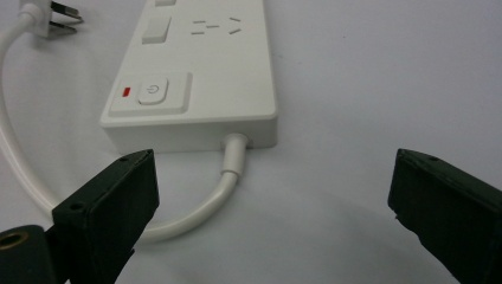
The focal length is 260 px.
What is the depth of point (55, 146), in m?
0.143
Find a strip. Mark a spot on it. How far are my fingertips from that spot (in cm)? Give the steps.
Where the fingertips would meet: pixel (270, 161), depth ≈ 11.2 cm
Strip: pixel (195, 76), depth ≈ 13.7 cm
Ahead = object depth − fingertip depth = 13.7 − 11.2 = 2.5 cm
Right of the fingertips ≈ -3.8 cm
Down from the fingertips ≈ -4.4 cm
Straight-line distance = √(ahead² + right² + down²) = √(2.5² + (-3.8)² + (-4.4)²) = 6.3 cm
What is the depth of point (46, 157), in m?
0.139
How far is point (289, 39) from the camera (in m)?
0.193
